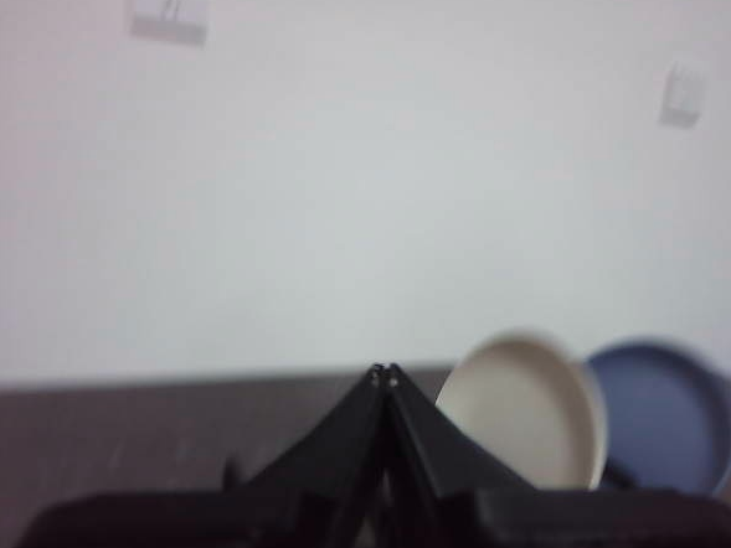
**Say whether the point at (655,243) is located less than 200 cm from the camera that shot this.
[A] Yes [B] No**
A

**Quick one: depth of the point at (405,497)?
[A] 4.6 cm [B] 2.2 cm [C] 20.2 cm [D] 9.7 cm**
D

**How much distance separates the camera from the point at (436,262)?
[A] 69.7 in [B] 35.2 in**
B

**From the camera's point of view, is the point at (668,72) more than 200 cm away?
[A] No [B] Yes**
A

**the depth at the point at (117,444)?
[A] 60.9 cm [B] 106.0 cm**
A

